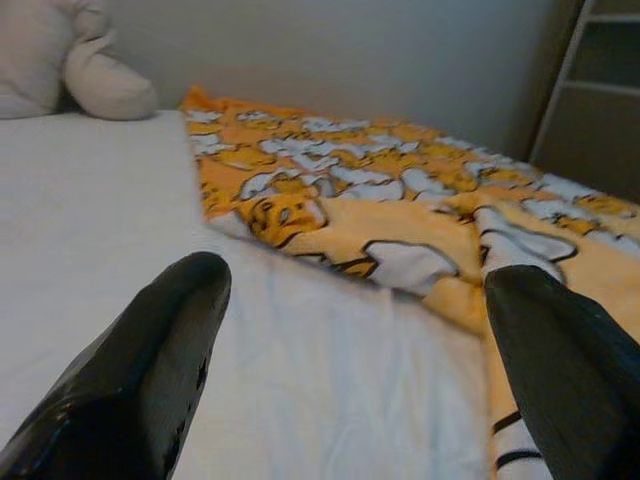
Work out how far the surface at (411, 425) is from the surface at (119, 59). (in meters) Close to 1.158 metres.
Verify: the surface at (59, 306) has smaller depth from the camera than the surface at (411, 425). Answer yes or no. no
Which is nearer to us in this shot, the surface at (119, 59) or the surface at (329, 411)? The surface at (329, 411) is nearer the lens.
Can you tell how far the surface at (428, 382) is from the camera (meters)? Looks like 0.340 metres.
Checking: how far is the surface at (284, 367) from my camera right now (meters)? Estimated at 0.334 metres.
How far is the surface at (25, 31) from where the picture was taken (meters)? Its depth is about 0.912 metres.
